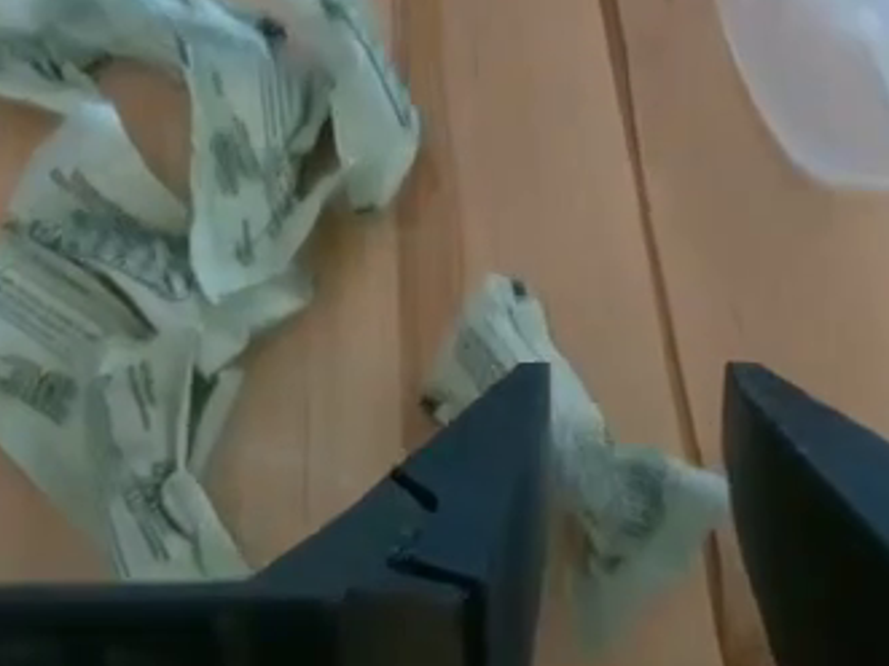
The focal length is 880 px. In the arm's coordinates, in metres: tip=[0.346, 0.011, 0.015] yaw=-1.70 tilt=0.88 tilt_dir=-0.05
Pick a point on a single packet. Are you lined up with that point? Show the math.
Single packet: at (576, 449)
Going straight down, the gripper lands at: (656, 465)
Offset right in the picture ≈ -0.012 m
Offset up in the picture ≈ 0.002 m
Picture right, in the arm's axes = (cos(yaw), sin(yaw)) = (cos(-1.70), sin(-1.70)) = (-0.129, -0.992)
Picture up, in the arm's axes = (-sin(yaw), cos(yaw)) = (0.992, -0.129)
Move = offset right × picture right + offset up × picture up = -0.012 × (-0.129, -0.992) + 0.002 × (0.992, -0.129) = (0.004, 0.012) m
New position = tip + move = (0.346, 0.011) + (0.004, 0.012) = (0.350, 0.023) m
Distance to move = √(0.004² + 0.012²) = 0.013 m
Lined up (within 0.02 m)? 0.013 < 0.02, so yes
